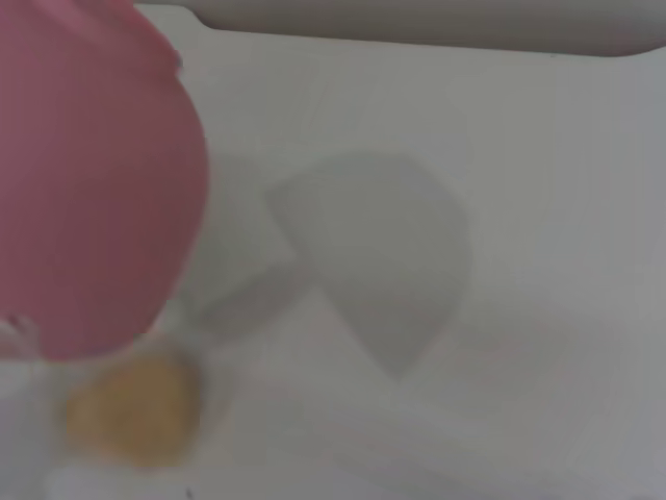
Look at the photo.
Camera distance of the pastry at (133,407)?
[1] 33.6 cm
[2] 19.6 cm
1
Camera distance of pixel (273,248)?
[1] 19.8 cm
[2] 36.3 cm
2
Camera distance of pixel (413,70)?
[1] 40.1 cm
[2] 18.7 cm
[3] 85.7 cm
1
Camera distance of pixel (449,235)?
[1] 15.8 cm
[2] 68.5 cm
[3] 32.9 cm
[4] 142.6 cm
3
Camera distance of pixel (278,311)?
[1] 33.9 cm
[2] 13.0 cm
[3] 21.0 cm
1
